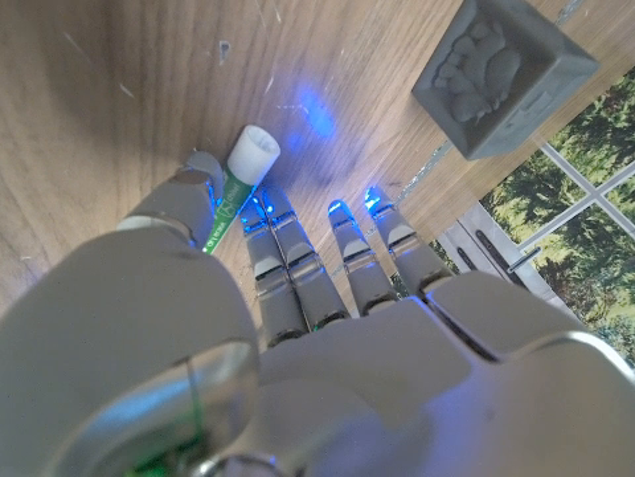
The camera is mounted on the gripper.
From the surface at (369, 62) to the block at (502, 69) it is 0.061 meters.
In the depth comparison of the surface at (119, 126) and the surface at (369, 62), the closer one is the surface at (119, 126).
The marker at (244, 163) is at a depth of 0.137 meters.
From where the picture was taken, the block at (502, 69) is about 0.135 meters away.
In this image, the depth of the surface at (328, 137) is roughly 0.173 meters.
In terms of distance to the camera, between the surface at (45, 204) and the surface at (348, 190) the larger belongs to the surface at (348, 190).
